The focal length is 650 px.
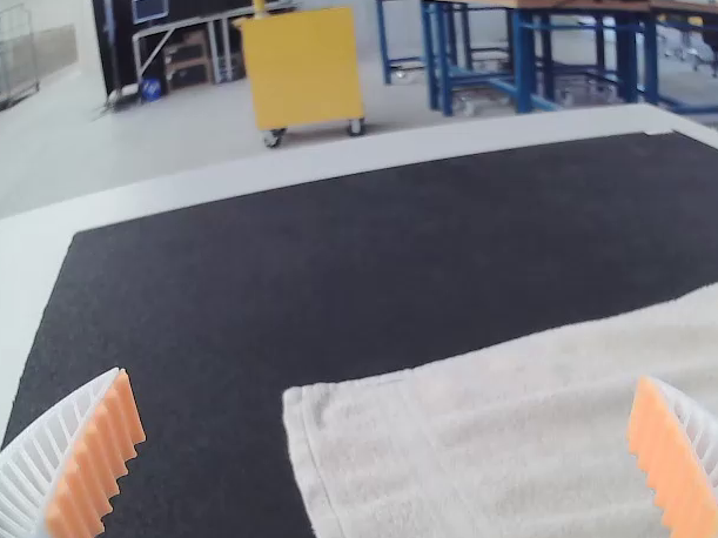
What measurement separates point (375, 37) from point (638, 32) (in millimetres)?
3305

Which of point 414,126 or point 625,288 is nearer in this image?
point 625,288

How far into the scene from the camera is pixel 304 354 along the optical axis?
0.503 meters

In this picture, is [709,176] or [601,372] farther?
[709,176]

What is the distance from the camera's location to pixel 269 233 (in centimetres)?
73.5

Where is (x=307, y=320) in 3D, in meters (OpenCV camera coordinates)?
(-0.044, 0.043, 0.552)

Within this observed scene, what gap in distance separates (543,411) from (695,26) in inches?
132.05

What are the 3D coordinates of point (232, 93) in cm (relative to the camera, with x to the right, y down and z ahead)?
(-112.1, -153.8, 539.7)

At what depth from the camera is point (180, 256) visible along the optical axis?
70.5 centimetres

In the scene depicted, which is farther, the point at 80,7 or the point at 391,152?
the point at 80,7

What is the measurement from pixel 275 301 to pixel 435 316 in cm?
14.9

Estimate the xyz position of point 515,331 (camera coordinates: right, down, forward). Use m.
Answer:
(0.123, 0.049, 0.498)

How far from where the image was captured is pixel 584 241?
0.630m

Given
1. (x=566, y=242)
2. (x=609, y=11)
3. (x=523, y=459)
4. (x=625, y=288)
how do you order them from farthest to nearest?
1. (x=609, y=11)
2. (x=566, y=242)
3. (x=625, y=288)
4. (x=523, y=459)

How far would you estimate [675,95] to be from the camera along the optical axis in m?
4.122

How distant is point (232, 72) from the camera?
594.6cm

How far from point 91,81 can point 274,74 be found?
4.248m

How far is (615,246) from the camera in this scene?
2.004ft

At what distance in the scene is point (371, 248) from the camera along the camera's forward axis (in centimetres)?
66.7

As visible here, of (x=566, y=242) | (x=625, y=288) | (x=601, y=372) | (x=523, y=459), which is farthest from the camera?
(x=566, y=242)

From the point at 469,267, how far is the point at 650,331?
0.638 feet

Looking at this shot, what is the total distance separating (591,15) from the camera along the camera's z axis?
2.695 metres

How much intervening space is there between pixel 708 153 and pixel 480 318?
602mm
